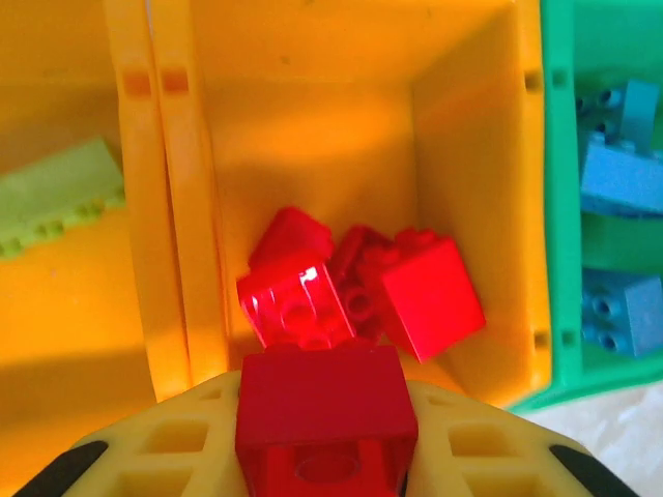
Determine whether the point at (421,38) is positioned at a distance of less than 10 inches from the camera.
[A] No
[B] Yes
Answer: B
Is the point at (240,174) or the point at (15,191) the nearer one?
[A] the point at (15,191)
[B] the point at (240,174)
Answer: A
Can you tell how far the point at (460,122) is from the camera?
[A] 6 inches
[B] 4 inches
Answer: A
Tell me the distance from the camera to the point at (607,447).
[A] 7 inches
[B] 4 inches
[C] 3 inches
[D] 10 inches
Answer: D
How far into the scene is the point at (251,106), counting from the camera?
[A] 7 inches
[B] 3 inches
Answer: A
Say whether the point at (98,416) is located less than 4.5 inches from the camera that shot this.
[A] Yes
[B] No
Answer: B
how far apart the point at (421,38) and the point at (98,416)
[A] 8 inches
[B] 4 inches
Answer: A
